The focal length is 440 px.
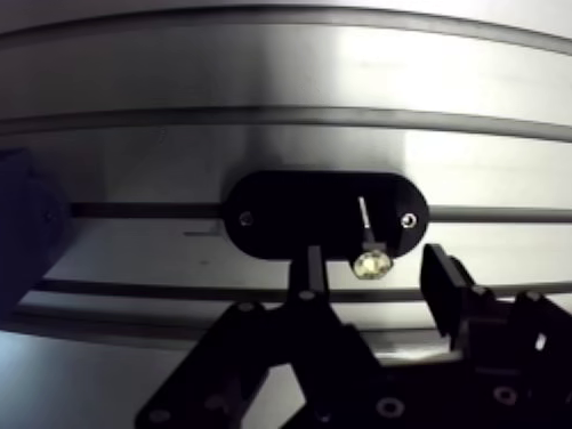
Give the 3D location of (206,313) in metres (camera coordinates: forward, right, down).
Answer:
(0.250, -0.047, 0.058)

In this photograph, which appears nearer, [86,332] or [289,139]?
[289,139]

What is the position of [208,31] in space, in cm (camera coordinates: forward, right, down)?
(19.5, -3.8, -8.8)

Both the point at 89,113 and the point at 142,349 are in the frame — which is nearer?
the point at 89,113

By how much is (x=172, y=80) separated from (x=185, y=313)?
13.3 centimetres

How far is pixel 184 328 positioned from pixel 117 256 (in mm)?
59

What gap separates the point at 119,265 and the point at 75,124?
8.3 cm

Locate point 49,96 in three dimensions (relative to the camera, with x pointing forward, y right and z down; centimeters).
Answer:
(20.5, -12.7, -6.4)

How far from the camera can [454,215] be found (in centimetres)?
23.1

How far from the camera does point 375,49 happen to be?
197mm

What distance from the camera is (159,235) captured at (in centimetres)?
23.2

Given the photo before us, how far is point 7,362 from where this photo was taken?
0.848 feet

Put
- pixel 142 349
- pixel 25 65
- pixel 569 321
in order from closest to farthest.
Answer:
pixel 569 321
pixel 25 65
pixel 142 349

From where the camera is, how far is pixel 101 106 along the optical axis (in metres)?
0.21

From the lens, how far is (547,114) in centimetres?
20.5

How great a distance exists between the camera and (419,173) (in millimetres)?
218

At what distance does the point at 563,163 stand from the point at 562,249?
5.6cm

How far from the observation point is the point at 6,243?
0.19 meters

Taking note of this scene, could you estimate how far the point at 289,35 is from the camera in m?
0.20

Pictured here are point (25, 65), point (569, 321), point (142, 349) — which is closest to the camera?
point (569, 321)

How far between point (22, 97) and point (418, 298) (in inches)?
10.02

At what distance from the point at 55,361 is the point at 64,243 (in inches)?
3.41

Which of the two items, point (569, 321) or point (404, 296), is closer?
point (569, 321)
